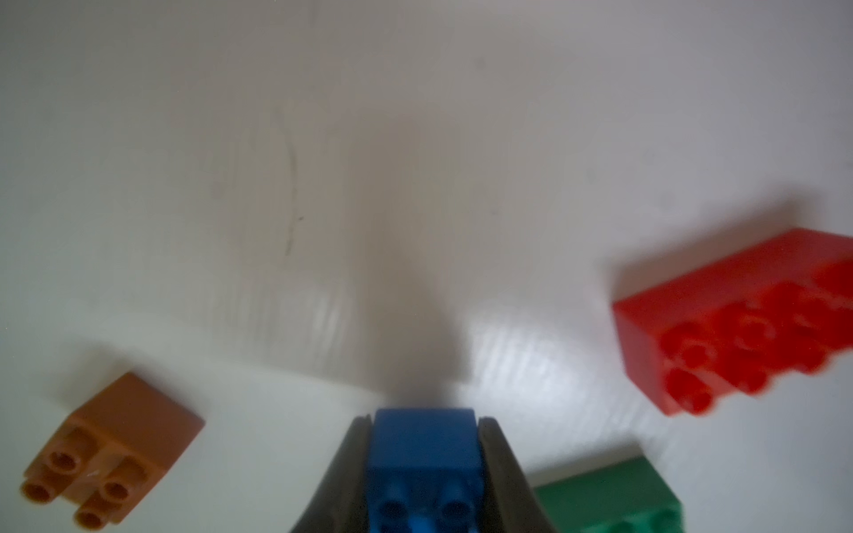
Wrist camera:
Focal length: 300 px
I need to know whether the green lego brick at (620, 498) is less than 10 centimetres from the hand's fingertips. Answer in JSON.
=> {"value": true}
